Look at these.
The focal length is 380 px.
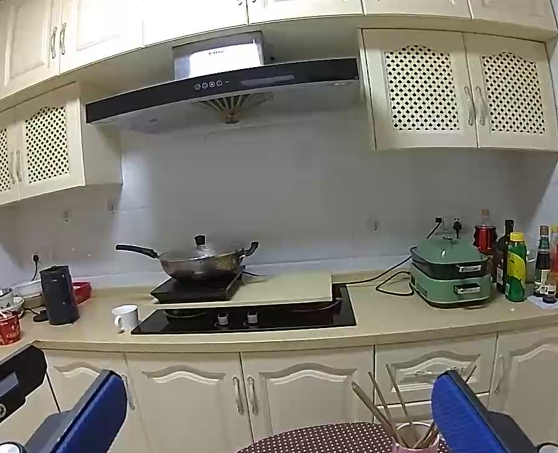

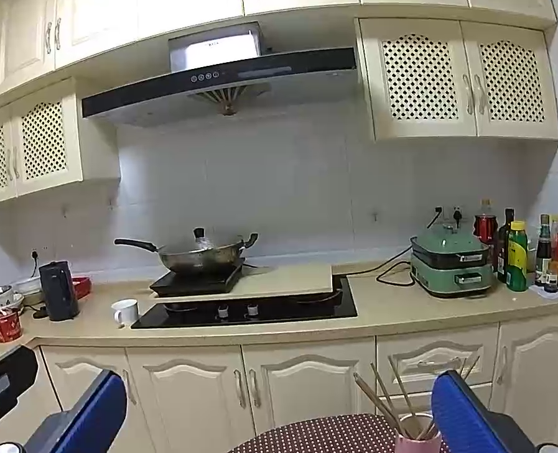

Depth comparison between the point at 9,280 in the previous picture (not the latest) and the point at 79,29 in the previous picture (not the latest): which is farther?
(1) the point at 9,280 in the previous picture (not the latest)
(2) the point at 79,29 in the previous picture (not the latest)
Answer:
(1) the point at 9,280 in the previous picture (not the latest)
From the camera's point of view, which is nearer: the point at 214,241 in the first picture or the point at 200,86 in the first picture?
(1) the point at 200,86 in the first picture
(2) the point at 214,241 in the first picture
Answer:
(1) the point at 200,86 in the first picture
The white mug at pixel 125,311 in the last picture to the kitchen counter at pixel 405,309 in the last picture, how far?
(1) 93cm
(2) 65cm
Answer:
(1) 93cm
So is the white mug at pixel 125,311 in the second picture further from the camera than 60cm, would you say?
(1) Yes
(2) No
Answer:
(1) Yes
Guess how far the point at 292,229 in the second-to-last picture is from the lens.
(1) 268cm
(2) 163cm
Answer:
(2) 163cm
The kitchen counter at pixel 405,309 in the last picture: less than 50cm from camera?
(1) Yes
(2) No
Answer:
(2) No
